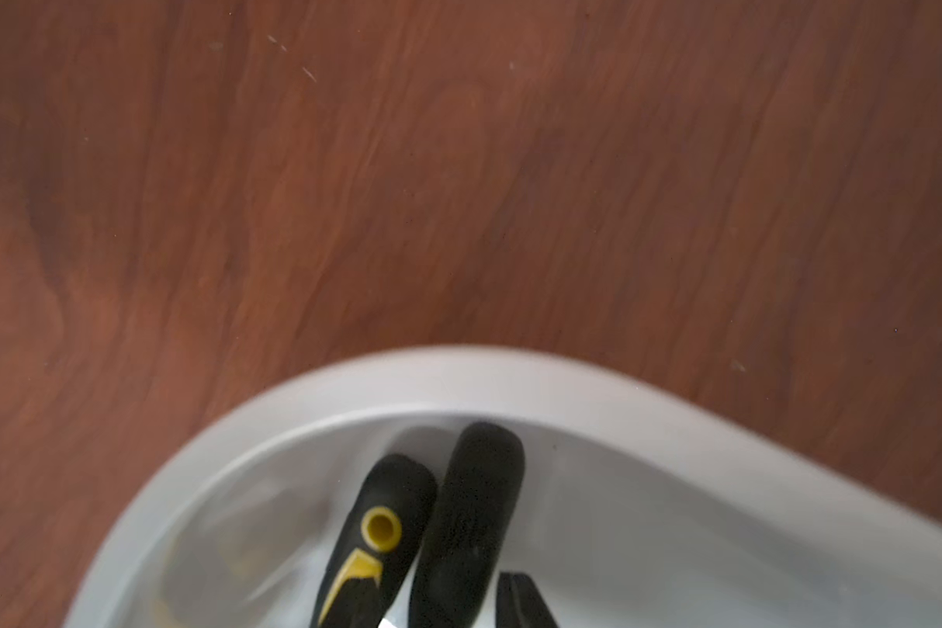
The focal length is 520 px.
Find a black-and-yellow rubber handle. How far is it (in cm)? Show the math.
Position in the image: (483, 512)
Opposite edges: (415, 577), (484, 599)
Size in the image = √((484 - 415)² + (599 - 577)²) = 72 px
Actual size ≈ 1.3 cm
Depth = focal length × actual size / size in the image = 520 × 1.3 / 72 = 9.4 cm
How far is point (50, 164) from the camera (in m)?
0.13
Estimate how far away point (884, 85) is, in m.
0.10
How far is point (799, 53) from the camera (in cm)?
10.1
